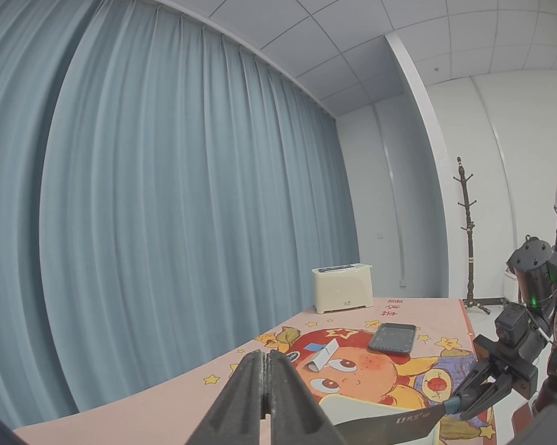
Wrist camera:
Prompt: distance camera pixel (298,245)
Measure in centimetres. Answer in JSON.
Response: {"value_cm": 172.8}

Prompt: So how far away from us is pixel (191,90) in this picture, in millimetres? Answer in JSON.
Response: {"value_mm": 1123}

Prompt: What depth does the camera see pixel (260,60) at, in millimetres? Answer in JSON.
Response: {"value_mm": 1810}

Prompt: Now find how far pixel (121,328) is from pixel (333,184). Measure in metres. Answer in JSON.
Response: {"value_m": 2.512}

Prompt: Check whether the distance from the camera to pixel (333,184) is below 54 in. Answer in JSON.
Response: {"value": false}

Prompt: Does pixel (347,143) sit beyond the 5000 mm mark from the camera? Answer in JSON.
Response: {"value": false}

